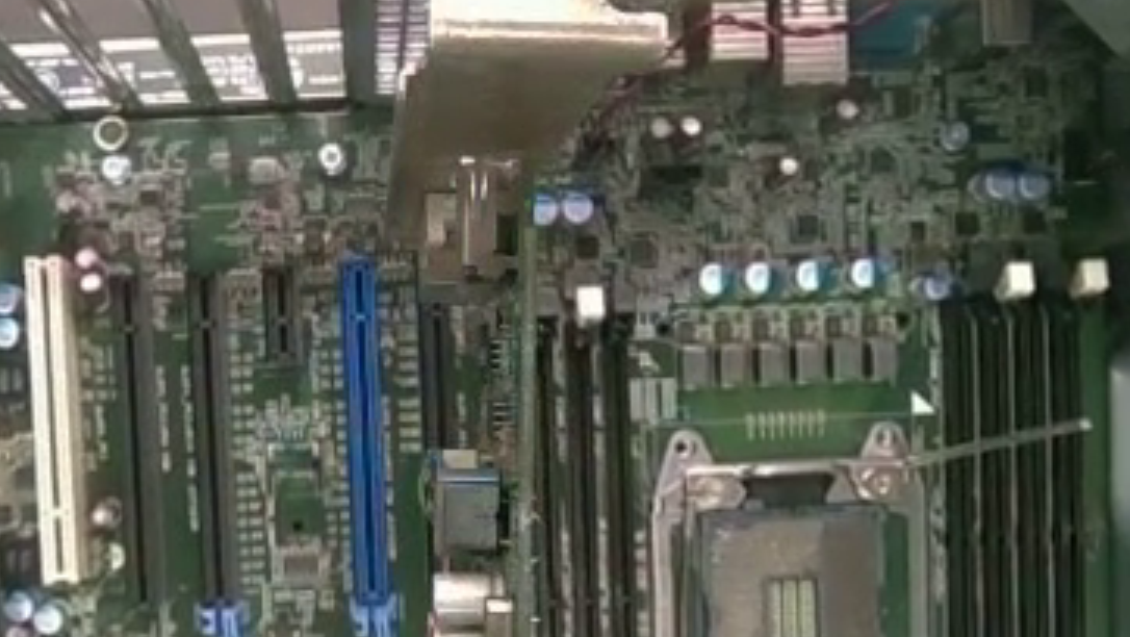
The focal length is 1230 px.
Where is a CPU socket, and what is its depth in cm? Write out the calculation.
Position in the image: (785, 560)
Opposite edges: (657, 617), (928, 606)
Size in the image = √((928 - 657)² + (617 - 606)²) = 271 px
Real size ≈ 7.6 cm
Distance from the camera = focal length · real size / size in the image = 1230 · 7.6 / 271 = 34.5 cm
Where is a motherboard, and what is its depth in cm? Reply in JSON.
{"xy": [716, 460], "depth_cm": 33.7}
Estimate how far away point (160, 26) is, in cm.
26.4
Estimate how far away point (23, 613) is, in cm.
33.0
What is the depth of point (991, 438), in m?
0.333
